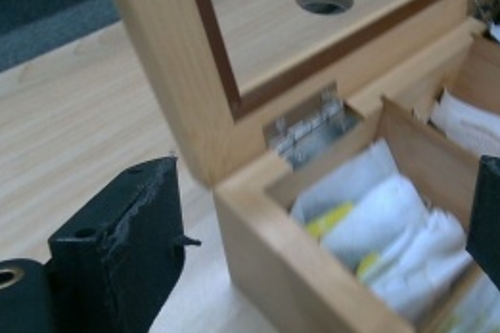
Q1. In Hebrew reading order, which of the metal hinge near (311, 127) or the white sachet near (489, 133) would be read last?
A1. The metal hinge.

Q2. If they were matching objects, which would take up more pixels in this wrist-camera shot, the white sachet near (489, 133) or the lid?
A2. The white sachet.

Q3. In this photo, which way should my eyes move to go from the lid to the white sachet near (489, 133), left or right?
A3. Right.

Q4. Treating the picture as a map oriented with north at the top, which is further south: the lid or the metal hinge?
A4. The metal hinge.

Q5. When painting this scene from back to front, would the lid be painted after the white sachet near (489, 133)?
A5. No.

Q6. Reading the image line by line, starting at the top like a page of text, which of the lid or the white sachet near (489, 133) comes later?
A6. The white sachet.

